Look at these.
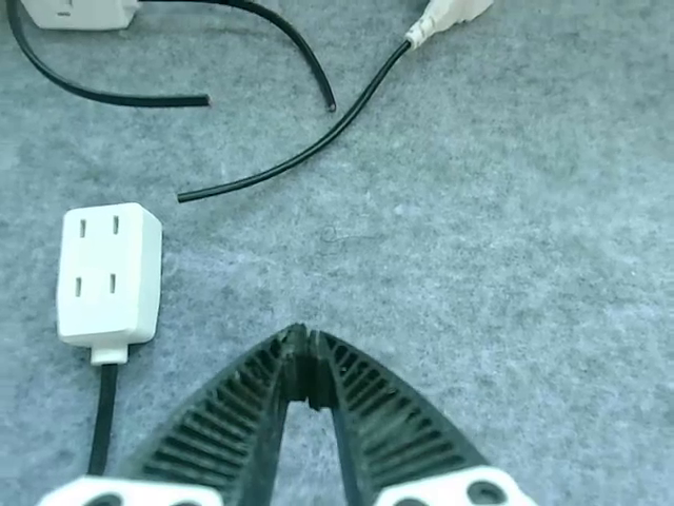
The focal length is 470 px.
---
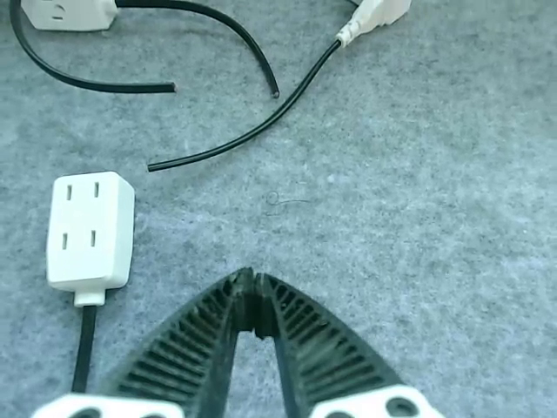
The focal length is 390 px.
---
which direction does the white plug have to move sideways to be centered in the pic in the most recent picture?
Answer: right
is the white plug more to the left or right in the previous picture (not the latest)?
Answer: left
